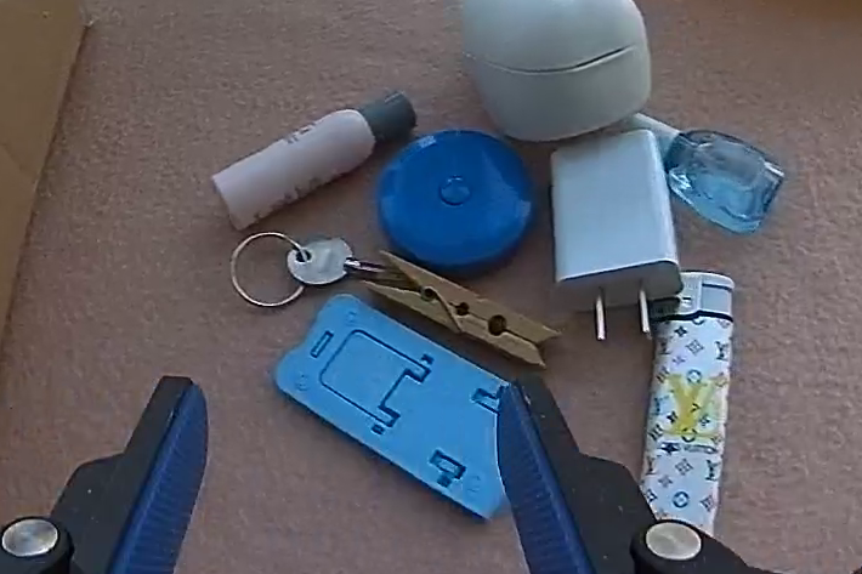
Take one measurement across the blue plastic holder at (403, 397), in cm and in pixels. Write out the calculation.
Real size: about 3.6 cm
Edge pixels: (377, 454), (443, 349)
Size in pixels = sqrt((443 - 377)^2 + (454 - 349)^2) = 124 px
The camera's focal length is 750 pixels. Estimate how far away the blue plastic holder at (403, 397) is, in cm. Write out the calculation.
Distance = focal length * real size / size in pixels = 750 * 3.6 / 124 = 21.8 cm
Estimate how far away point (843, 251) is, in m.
0.21
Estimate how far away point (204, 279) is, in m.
0.24
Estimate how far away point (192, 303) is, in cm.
24.1
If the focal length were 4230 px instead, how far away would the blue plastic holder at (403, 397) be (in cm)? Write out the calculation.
Distance = focal length * real size / size in pixels = 4230 * 3.6 / 124 = 122.8 cm
